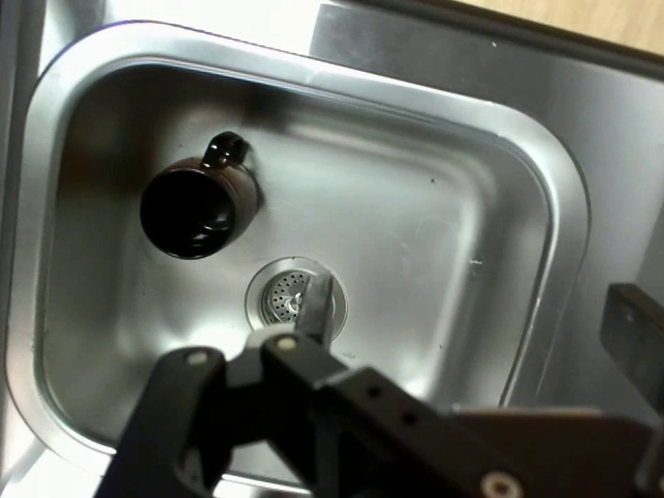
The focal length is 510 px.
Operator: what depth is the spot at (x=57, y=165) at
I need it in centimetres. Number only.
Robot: 43
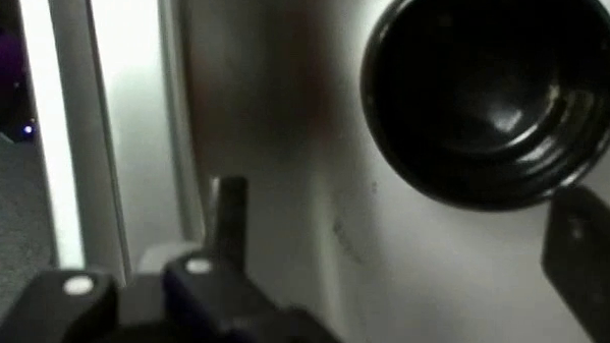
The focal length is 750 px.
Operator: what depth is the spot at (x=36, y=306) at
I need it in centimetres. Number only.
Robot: 11
